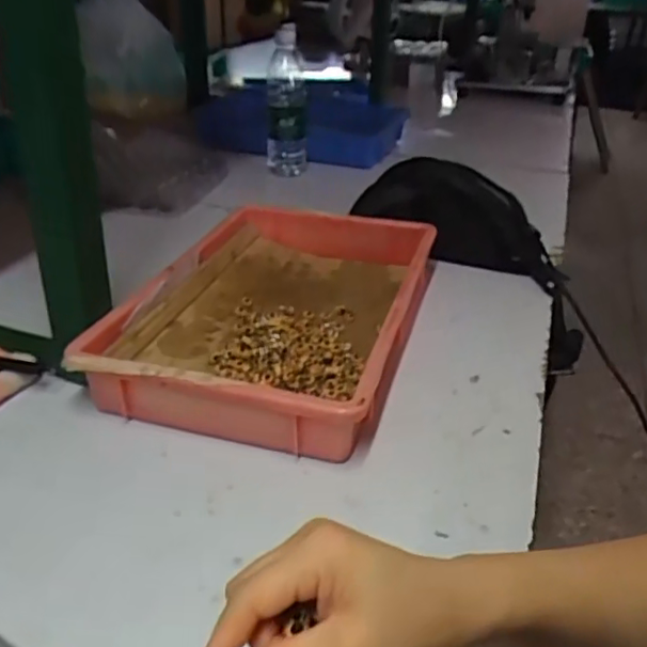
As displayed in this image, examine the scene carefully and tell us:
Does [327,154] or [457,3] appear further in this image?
[457,3]

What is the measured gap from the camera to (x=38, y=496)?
471mm

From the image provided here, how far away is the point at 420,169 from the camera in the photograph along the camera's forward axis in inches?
30.37

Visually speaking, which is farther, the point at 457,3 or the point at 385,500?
the point at 457,3

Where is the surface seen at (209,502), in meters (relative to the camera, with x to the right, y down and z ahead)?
(-0.081, 0.127, 0.454)

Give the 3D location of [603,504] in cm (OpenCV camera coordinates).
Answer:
(64.0, 41.3, 145.8)

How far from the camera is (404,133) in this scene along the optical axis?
4.312ft

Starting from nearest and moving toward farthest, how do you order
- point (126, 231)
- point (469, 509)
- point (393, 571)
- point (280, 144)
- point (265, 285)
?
1. point (393, 571)
2. point (469, 509)
3. point (265, 285)
4. point (126, 231)
5. point (280, 144)

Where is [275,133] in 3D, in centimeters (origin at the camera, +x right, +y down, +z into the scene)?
(-7.9, -31.6, 106.5)

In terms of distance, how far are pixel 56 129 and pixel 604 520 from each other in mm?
1401

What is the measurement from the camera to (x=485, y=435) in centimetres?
52.3

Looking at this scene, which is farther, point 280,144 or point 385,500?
point 280,144

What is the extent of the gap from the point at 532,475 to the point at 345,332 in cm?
23.0

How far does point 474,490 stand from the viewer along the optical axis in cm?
46.4

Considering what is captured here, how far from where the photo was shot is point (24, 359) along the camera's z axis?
57.8cm

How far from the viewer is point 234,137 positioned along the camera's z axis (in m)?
1.289

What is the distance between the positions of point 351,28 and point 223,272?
1.839 metres

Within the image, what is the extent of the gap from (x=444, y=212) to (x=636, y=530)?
1.050 metres

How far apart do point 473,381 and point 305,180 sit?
25.77 inches

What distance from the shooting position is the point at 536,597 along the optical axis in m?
0.303

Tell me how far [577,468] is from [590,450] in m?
0.157

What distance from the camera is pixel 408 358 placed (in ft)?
2.073

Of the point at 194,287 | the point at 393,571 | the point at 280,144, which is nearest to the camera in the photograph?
the point at 393,571
